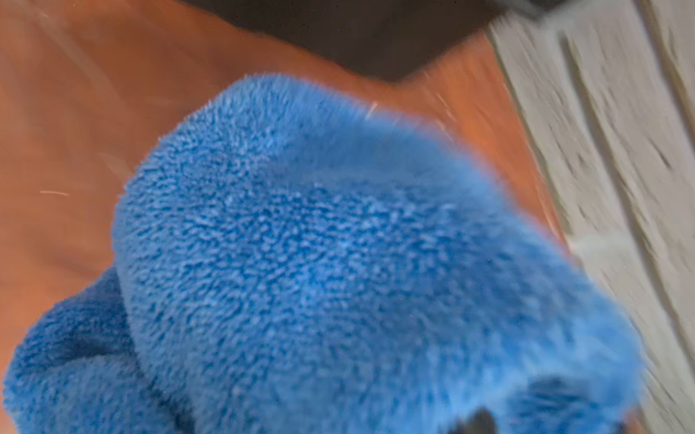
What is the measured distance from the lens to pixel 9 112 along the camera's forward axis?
181 millimetres

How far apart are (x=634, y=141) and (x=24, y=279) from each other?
1.248 feet

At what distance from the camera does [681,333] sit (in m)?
0.359

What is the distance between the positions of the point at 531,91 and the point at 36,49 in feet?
1.110

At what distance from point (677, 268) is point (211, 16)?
34.4 cm

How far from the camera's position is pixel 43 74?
0.190 m

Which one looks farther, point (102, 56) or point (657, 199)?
point (657, 199)

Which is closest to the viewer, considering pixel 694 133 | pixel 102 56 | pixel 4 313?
pixel 4 313

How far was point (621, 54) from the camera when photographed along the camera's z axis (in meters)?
0.333

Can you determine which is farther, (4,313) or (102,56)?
(102,56)

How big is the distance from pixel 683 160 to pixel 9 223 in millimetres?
395

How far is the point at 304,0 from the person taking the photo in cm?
21.8

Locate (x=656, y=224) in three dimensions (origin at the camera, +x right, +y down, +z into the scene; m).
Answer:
(0.205, 0.008, 0.349)

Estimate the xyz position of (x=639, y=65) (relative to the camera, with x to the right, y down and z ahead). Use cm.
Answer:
(17.8, -8.7, 33.0)

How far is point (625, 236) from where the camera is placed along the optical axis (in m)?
0.364

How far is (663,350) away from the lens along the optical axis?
0.369 m

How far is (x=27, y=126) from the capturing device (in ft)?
0.601

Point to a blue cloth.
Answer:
(320, 286)
